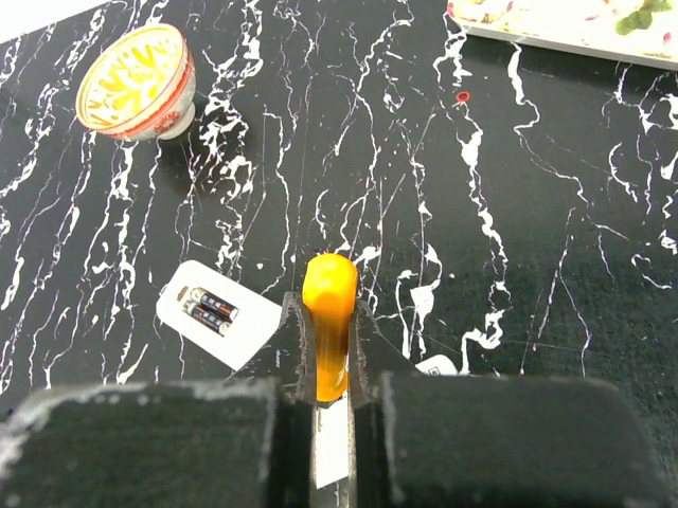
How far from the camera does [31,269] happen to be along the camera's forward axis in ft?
1.289

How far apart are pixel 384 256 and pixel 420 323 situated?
5.1 centimetres

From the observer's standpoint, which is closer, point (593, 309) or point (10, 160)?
point (593, 309)

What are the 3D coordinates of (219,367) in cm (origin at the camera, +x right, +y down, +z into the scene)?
(-8.4, 7.5, 28.3)

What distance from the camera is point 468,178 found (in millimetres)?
273

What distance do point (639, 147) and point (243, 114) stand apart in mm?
303

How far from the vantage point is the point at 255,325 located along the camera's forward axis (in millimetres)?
263

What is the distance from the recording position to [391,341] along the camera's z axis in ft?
0.822

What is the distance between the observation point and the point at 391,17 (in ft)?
1.167

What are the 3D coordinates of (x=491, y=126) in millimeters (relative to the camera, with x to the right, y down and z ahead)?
(101, -90, 283)

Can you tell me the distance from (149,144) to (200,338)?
22.7 cm

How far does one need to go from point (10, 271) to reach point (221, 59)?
0.972 ft

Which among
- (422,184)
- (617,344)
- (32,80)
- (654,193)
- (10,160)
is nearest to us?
(617,344)

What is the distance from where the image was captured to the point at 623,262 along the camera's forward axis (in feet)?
0.733

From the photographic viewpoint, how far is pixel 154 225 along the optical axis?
358mm

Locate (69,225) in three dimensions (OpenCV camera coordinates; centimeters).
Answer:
(-26.5, -3.2, 39.8)

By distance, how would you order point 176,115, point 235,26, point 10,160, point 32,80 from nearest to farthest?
1. point 176,115
2. point 235,26
3. point 10,160
4. point 32,80

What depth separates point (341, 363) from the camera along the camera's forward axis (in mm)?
129

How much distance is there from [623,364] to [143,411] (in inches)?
9.34

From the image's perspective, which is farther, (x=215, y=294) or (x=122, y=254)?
(x=122, y=254)

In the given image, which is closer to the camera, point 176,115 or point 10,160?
point 176,115

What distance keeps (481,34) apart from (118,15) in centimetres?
47.1

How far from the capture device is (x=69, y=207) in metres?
0.409
